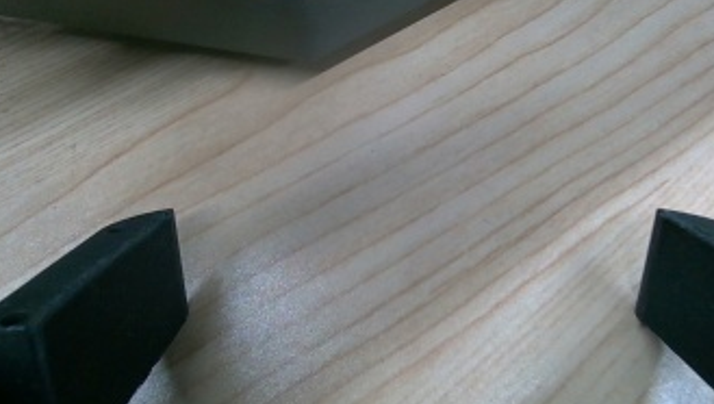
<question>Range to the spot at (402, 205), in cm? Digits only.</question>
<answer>12.0</answer>
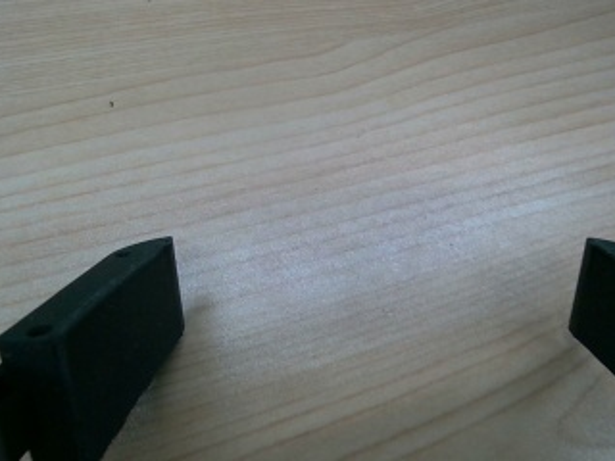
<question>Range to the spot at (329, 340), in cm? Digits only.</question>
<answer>13.1</answer>
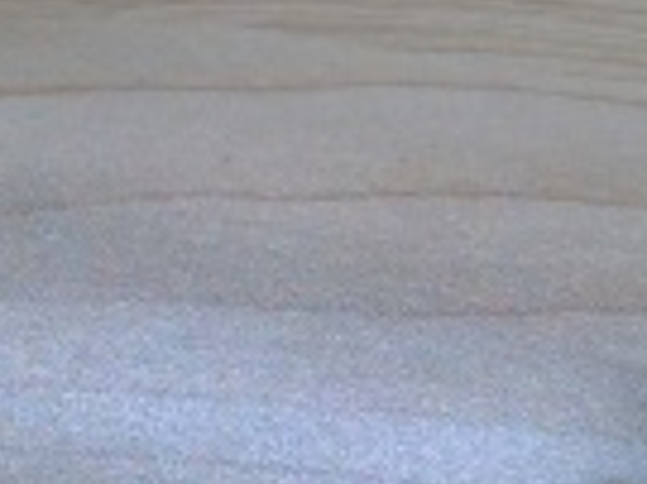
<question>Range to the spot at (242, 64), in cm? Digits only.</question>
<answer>9.9</answer>
